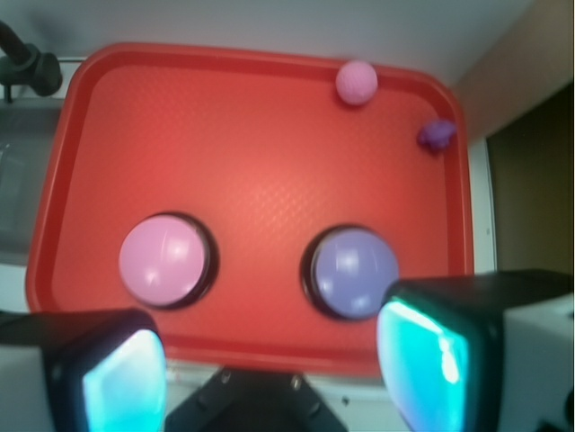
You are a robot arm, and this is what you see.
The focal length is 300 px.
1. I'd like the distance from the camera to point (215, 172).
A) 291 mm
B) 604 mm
A
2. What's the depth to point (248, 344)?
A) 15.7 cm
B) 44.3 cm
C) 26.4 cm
C
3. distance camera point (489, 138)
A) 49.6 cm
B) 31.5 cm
B
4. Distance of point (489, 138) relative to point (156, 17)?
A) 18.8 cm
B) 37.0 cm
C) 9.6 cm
B
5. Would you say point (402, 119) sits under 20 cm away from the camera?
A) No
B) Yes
A
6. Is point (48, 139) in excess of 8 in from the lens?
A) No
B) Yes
B
